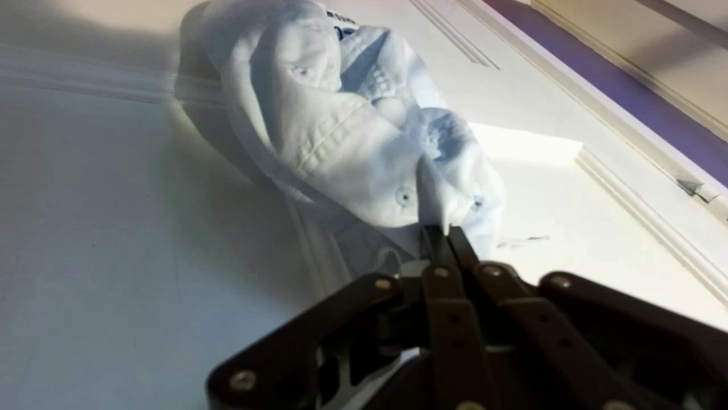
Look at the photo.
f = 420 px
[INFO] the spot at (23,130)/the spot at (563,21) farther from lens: The spot at (563,21)
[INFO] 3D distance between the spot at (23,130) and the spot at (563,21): 52.2 in
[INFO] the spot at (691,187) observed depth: 19.7 in
